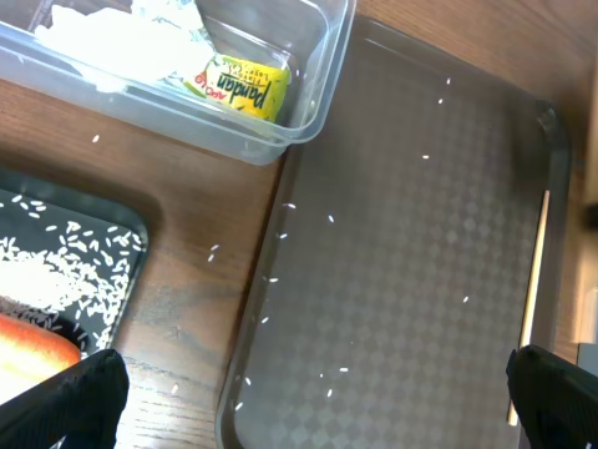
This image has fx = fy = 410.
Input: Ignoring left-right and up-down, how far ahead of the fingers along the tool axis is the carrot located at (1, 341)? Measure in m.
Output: 0.118
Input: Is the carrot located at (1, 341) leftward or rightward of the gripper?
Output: left
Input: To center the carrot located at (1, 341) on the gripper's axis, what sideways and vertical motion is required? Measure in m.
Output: left: 0.195 / down: 0.100
